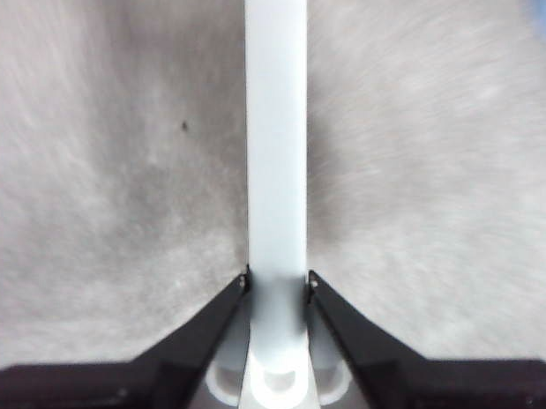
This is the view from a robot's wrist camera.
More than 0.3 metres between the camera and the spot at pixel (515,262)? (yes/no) No
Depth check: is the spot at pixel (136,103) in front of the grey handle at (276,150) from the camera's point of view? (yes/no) No
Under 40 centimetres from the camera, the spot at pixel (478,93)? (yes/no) Yes
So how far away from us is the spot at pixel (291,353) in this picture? 12.2 centimetres
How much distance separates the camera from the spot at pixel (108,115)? 18.8 centimetres
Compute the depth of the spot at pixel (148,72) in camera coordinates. 19.0 centimetres
